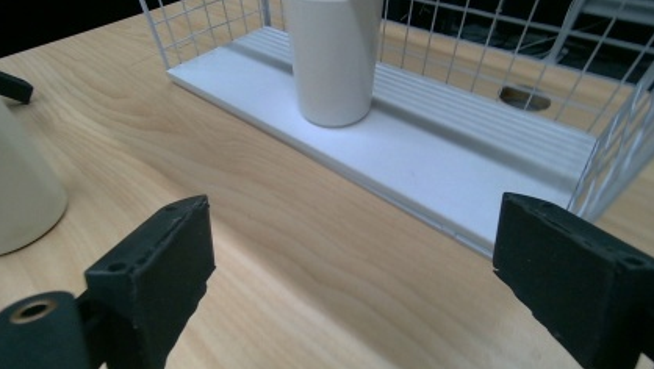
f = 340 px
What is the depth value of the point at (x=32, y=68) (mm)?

418 mm

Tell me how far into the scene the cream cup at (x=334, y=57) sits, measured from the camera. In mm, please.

242 mm

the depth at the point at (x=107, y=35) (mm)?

481 mm

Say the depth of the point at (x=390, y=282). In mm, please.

210 mm

